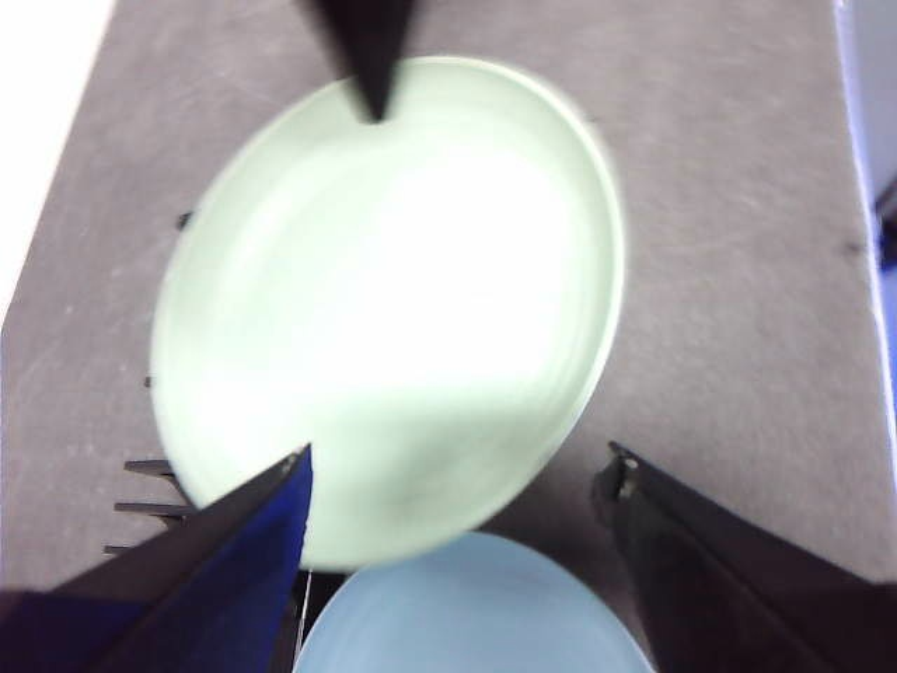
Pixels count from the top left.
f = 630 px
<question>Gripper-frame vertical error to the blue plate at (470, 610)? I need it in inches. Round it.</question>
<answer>Down: 6 in</answer>
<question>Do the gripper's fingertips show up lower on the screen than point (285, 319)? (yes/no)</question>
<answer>Yes</answer>
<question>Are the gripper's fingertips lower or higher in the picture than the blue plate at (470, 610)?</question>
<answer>Higher</answer>
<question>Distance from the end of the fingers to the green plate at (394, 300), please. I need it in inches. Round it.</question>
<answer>About 6 in</answer>
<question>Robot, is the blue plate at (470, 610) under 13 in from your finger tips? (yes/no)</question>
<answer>Yes</answer>
